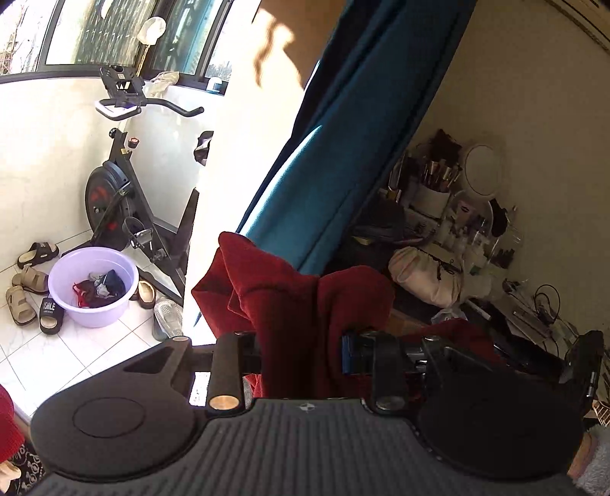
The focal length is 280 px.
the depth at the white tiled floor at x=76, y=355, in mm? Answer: I'd estimate 796 mm.
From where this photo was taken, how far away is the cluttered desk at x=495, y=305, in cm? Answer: Roughly 73.4 cm.
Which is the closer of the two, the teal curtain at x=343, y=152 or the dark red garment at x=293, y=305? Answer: Going with the dark red garment.
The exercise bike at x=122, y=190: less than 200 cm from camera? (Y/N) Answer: Y
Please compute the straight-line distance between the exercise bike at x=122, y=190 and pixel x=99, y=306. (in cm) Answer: approx 53.6 cm
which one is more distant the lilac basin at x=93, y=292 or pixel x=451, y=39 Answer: The lilac basin at x=93, y=292 is the farther one.
